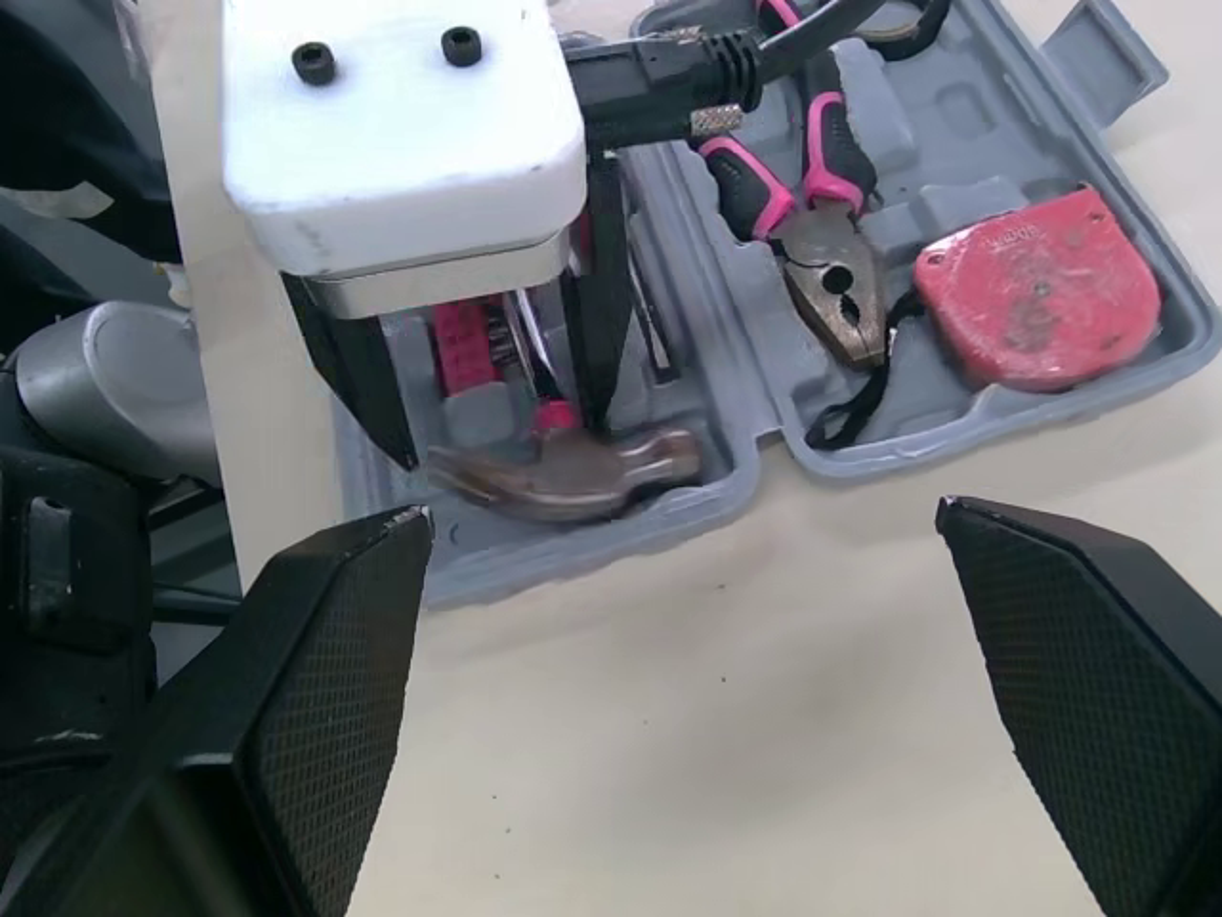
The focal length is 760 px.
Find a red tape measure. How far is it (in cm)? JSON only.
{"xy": [1041, 289], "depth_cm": 21.2}
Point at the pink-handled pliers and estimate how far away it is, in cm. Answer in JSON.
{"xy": [821, 211], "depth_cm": 23.5}
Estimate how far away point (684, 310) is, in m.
0.227
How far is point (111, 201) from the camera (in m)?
0.903
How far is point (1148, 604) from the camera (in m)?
0.066
